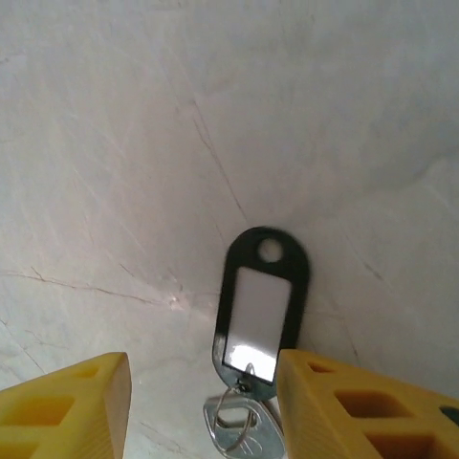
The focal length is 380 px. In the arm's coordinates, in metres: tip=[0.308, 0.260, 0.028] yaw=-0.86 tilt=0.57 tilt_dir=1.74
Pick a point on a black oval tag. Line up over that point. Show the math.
Black oval tag: pixel (260, 306)
Going straight down, the gripper lands at: (230, 344)
Gap right in the picture ≈ 0.009 m
Gap up in the picture ≈ 0.012 m
Picture right, in the arm's axes = (cos(yaw), sin(yaw)) = (cos(-0.86), sin(-0.86)) = (0.652, -0.758)
Picture up, in the arm's axes = (-sin(yaw), cos(yaw)) = (0.758, 0.652)
Move = gap right × picture right + gap up × picture up = 0.009 × (0.652, -0.758) + 0.012 × (0.758, 0.652) = (0.015, 0.001) m
Target = tip + move = (0.308, 0.260) + (0.015, 0.001) = (0.323, 0.261) m
Distance to move = √(0.015² + 0.001²) = 0.015 m
Lined up to begin with (within 0.02 m)? 0.015 < 0.02, so yes
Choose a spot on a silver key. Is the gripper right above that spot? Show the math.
Silver key: pixel (241, 430)
Going straight down, the gripper lands at: (230, 344)
Gap right in the picture ≈ 0.003 m
Gap up in the picture ≈ -0.029 m
Picture right, in the arm's axes = (cos(yaw), sin(yaw)) = (cos(-0.86), sin(-0.86)) = (0.652, -0.758)
Picture up, in the arm's axes = (-sin(yaw), cos(yaw)) = (0.758, 0.652)
Move = gap right × picture right + gap up × picture up = 0.003 × (0.652, -0.758) + (-0.029) × (0.758, 0.652) = (-0.020, -0.021) m
Target = tip + move = (0.308, 0.260) + (-0.020, -0.021) = (0.288, 0.239) m
Distance to move = √((-0.020)² + (-0.021)²) = 0.029 m
Lined up (within 0.02 m)? 0.029 ≥ 0.02, so no
